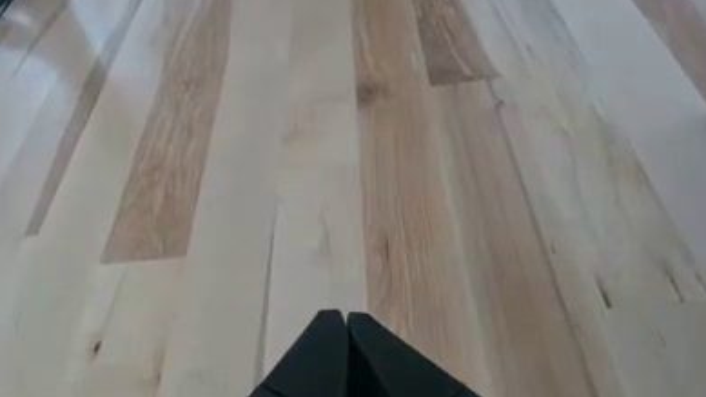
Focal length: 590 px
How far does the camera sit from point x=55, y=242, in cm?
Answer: about 29.8 cm
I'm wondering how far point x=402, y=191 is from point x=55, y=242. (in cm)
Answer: about 18.3 cm
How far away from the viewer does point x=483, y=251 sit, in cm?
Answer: about 26.3 cm
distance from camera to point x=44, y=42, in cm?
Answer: about 46.5 cm
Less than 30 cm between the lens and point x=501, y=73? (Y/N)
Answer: N
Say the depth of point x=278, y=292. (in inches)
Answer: about 10.2 in
